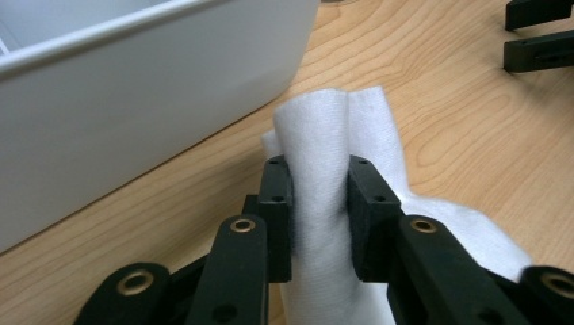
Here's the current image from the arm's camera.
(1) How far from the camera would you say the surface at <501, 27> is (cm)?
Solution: roughly 24.2 cm
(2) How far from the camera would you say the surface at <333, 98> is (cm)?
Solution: roughly 8.6 cm
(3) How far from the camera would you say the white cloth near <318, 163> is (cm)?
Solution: roughly 8.8 cm
